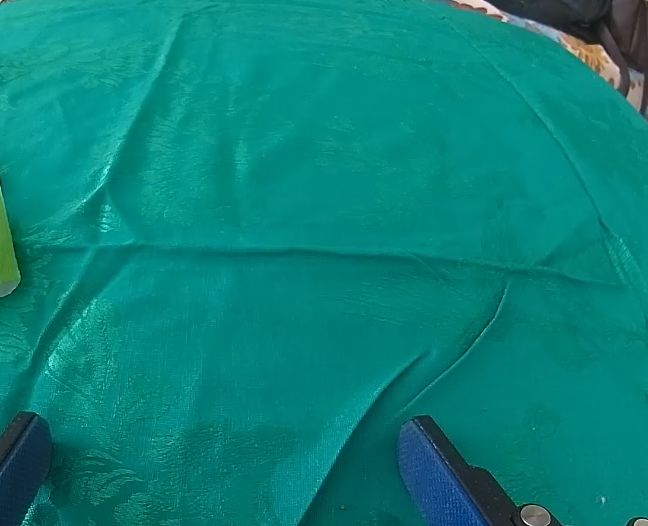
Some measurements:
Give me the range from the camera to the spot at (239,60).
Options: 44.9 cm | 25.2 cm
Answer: 25.2 cm
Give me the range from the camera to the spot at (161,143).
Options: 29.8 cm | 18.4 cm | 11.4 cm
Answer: 18.4 cm
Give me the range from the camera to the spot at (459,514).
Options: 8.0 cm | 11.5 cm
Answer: 8.0 cm
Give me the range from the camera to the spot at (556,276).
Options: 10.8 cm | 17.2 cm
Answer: 17.2 cm
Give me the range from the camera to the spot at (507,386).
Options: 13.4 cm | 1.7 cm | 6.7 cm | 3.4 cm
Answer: 13.4 cm
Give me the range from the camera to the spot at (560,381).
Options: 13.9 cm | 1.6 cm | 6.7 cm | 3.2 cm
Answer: 13.9 cm
